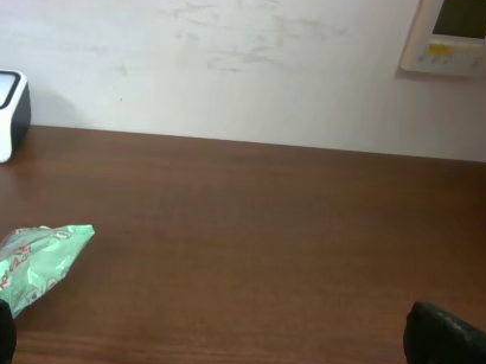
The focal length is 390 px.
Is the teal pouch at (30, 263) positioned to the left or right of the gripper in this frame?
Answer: left
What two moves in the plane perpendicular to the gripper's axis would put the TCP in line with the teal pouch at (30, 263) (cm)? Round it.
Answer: 13 centimeters left, then 11 centimeters down
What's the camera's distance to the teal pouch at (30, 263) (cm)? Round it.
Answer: approx. 29 centimeters
